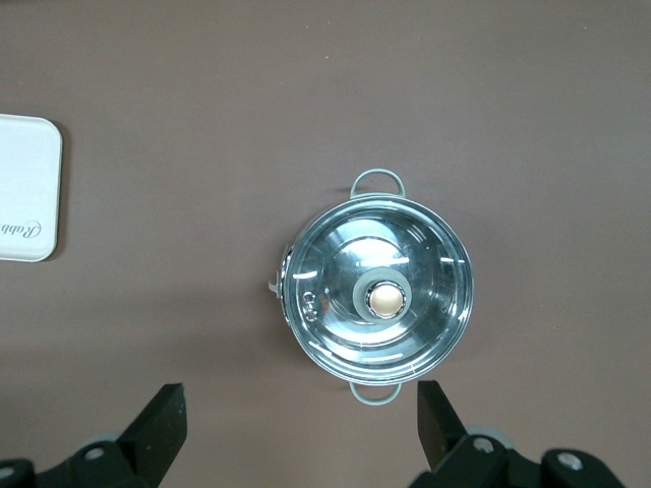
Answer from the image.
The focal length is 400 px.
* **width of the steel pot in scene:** 24.4 cm.
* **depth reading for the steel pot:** 45.5 cm.
